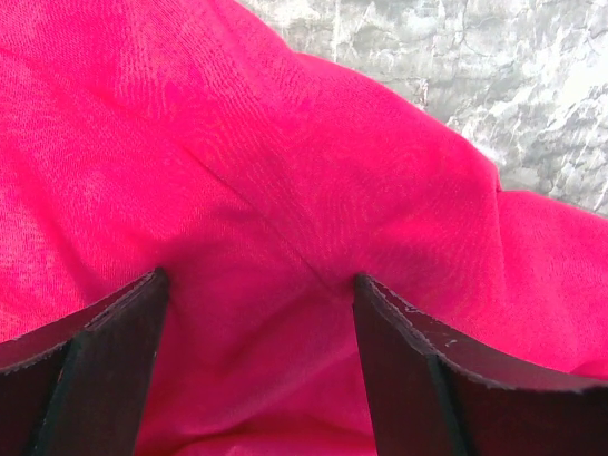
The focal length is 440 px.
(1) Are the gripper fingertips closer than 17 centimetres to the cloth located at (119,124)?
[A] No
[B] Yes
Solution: B
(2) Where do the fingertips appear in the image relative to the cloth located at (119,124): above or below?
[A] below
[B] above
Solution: A
